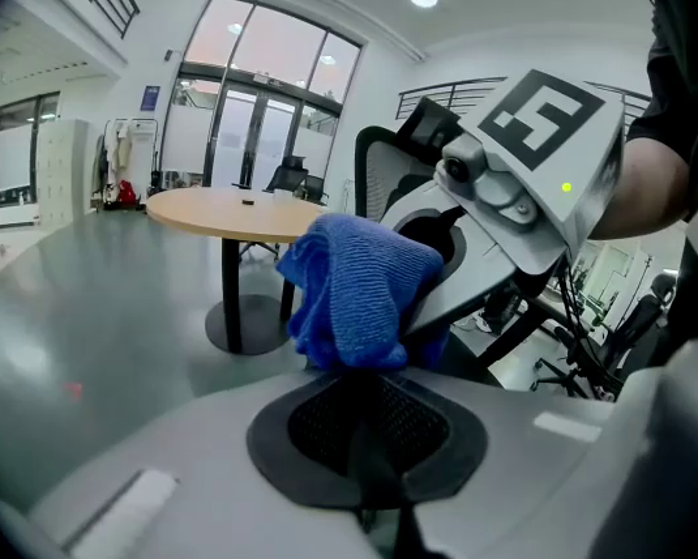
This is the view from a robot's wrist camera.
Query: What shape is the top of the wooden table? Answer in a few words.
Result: Round
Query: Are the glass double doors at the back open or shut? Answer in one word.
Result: Shut
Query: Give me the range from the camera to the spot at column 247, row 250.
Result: 6.6 ft from the camera.
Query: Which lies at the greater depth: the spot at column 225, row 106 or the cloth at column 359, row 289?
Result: I think the spot at column 225, row 106.
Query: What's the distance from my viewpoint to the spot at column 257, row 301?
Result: Estimated at 4.8 ft.
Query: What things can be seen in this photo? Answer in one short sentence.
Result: There is a blue cloth, a white gripper with a black and white marker, a table, office chairs, a clothes rack, glass doors and part of a person's arm.
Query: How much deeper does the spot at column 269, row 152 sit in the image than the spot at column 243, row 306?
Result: Depth difference is 7.0 ft.
